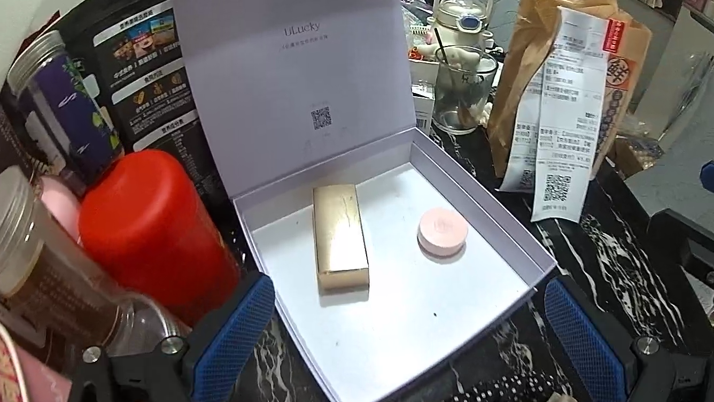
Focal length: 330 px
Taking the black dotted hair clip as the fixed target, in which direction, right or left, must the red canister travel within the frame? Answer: Right.
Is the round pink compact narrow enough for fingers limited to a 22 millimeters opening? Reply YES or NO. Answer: NO.
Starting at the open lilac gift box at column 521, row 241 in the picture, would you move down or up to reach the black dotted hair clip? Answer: Down.
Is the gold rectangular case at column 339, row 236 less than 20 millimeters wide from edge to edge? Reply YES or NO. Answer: NO.
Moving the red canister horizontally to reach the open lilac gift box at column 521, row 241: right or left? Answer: Right.
